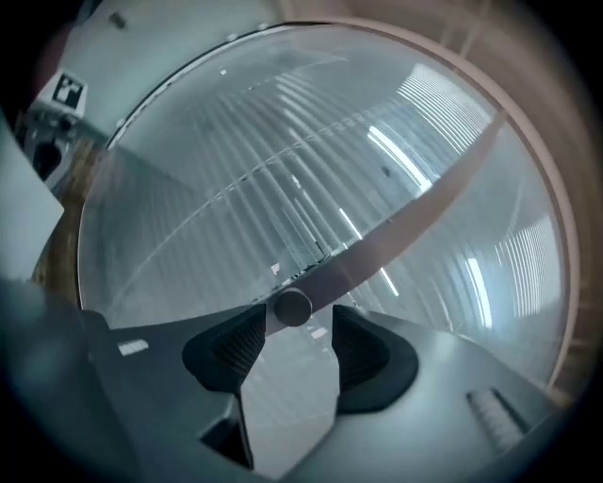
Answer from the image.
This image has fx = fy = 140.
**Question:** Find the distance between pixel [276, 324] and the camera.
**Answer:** 121 millimeters.

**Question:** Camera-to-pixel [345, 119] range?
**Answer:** 191 millimeters.

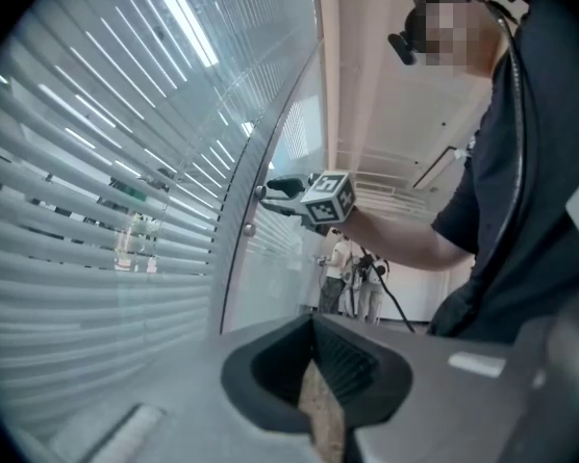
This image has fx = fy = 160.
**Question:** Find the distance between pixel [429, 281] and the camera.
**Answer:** 3079 millimeters.

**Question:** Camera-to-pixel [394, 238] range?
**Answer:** 304 millimeters.

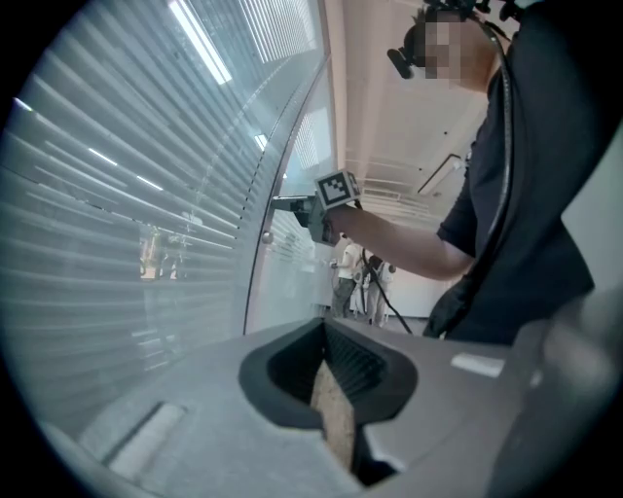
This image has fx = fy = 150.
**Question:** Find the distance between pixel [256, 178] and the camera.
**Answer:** 330 millimeters.

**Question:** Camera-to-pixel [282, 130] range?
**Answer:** 389 millimeters.

